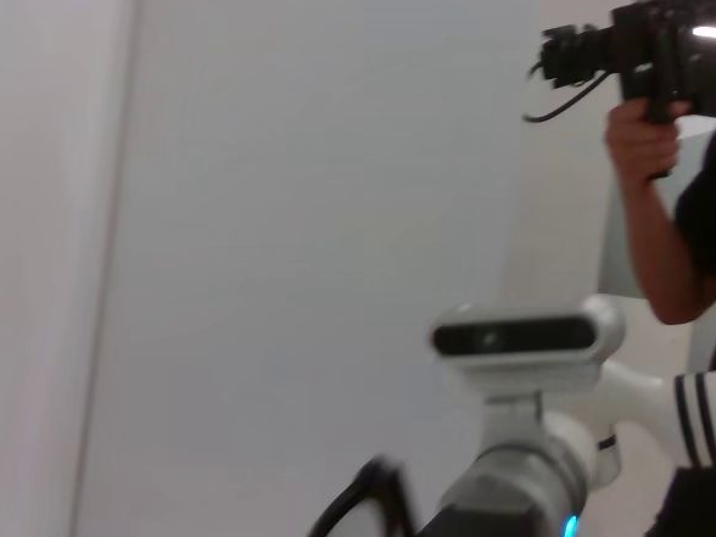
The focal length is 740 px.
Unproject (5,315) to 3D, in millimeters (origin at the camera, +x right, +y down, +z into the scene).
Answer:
(-268, 36, 569)

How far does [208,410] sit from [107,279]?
0.531ft

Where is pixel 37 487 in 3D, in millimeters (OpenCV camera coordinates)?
(-284, 195, 662)

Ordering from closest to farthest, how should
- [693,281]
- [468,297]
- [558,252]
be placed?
[468,297], [693,281], [558,252]

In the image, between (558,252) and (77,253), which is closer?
(77,253)

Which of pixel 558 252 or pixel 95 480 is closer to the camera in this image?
pixel 95 480

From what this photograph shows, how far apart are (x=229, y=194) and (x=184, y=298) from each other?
110mm

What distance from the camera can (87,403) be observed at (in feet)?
2.393

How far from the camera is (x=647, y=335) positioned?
1.564 m

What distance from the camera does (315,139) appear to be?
0.695 meters

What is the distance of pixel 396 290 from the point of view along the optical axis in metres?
0.686

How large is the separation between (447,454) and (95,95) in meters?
0.457

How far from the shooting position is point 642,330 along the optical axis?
1.558 m

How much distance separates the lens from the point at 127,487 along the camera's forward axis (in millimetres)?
727

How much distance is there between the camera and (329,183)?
2.276ft

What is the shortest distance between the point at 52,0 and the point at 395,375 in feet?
1.389

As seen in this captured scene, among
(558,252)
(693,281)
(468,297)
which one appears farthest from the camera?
(558,252)

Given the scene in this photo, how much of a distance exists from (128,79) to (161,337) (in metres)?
0.252

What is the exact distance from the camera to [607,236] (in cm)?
152.6

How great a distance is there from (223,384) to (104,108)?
28.1 cm

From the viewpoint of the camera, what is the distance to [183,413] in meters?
0.719

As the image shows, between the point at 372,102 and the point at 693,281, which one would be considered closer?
the point at 372,102

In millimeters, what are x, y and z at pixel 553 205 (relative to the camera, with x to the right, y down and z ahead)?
(393, -128, 1499)
